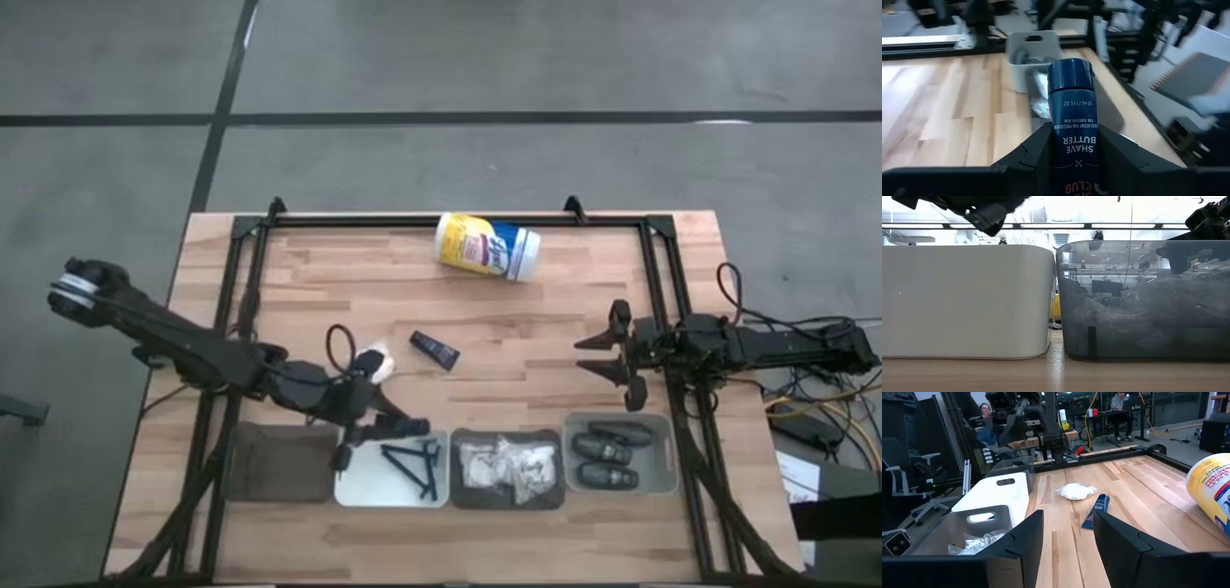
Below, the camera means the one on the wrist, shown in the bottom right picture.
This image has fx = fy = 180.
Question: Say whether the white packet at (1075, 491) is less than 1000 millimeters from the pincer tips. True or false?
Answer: True

